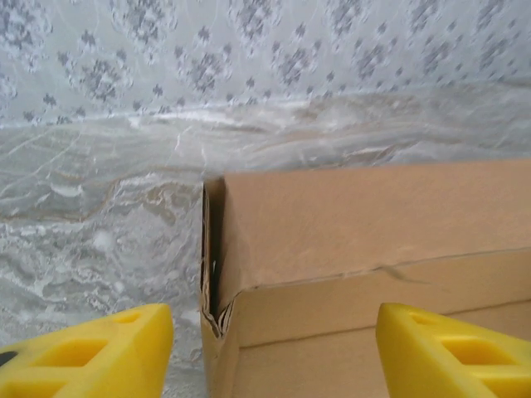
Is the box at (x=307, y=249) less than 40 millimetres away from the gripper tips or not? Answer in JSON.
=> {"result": true}
